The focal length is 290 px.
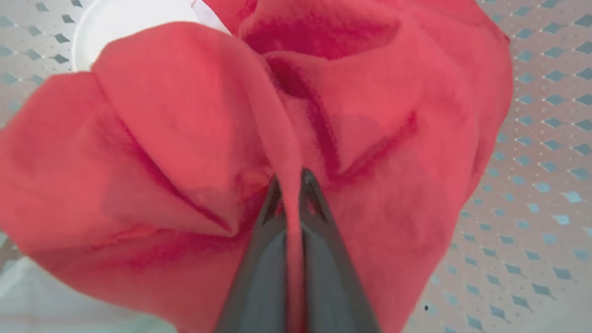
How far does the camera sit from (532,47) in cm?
14.2

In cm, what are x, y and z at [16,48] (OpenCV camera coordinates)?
(-13.7, -5.7, 13.6)

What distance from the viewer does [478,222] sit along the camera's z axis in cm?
17.0

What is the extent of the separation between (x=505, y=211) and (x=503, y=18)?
10.8cm

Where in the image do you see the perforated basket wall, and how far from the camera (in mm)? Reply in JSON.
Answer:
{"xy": [576, 100], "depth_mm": 128}

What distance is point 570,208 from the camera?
136mm

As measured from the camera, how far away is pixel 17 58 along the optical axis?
0.137 meters

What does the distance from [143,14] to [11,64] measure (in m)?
0.072

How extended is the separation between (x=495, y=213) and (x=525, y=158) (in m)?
0.036

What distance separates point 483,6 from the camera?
15.8cm

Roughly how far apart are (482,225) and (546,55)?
0.097m

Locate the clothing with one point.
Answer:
(172, 107)

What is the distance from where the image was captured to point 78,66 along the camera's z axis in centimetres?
17.1

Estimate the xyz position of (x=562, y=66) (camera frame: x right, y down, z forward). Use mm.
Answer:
(128, -48, 131)

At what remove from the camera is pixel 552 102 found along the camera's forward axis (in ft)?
0.456

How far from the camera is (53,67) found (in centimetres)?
15.8
